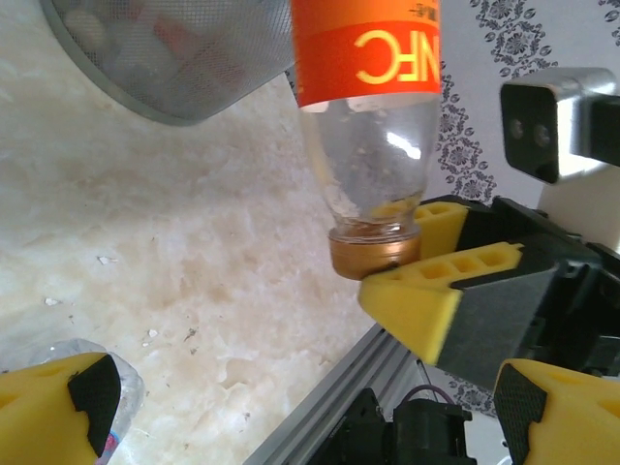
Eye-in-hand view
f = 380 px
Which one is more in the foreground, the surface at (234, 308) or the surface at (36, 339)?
the surface at (36, 339)
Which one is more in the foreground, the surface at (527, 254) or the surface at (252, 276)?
the surface at (527, 254)
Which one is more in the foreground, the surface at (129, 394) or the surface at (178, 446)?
the surface at (129, 394)
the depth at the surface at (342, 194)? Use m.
0.150 metres
